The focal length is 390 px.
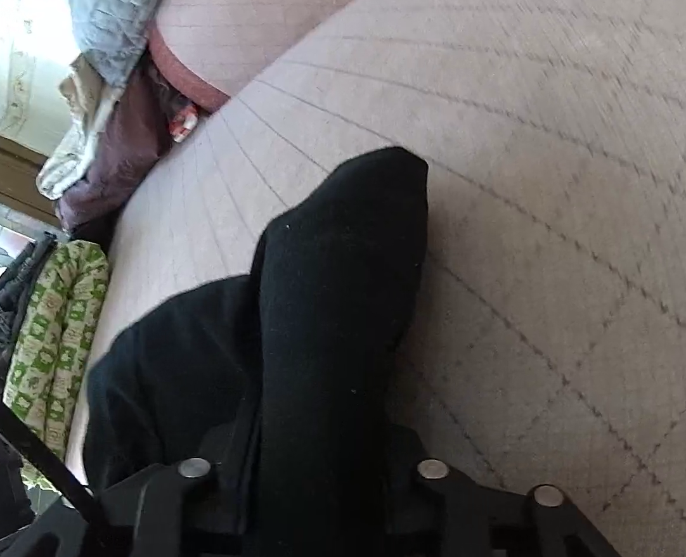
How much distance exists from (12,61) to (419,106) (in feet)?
4.11

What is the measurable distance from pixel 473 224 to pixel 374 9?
25.2 cm

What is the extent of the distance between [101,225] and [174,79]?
15.99 inches

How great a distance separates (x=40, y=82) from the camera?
31.56 inches

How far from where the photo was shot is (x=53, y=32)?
0.65 metres

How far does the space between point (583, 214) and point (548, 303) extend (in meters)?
0.03

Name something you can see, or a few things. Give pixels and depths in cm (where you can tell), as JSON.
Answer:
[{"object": "green patterned cloth", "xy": [59, 324], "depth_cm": 55.7}, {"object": "pants", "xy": [338, 298]}]

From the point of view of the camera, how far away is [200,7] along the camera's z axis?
408 millimetres

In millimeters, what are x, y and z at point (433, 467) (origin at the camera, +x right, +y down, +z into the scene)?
(20, 40, 74)

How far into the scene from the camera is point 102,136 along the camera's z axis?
0.57 metres

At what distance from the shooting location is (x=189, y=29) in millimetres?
437

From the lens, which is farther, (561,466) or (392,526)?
(561,466)

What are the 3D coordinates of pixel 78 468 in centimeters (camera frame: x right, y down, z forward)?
(-37.1, 27.2, 41.3)

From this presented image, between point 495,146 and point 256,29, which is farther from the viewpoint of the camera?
point 256,29

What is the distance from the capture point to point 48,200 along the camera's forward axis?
1.04 meters

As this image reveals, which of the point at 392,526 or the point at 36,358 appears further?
the point at 36,358

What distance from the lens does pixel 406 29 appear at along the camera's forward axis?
228 mm

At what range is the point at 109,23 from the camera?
16.88 inches
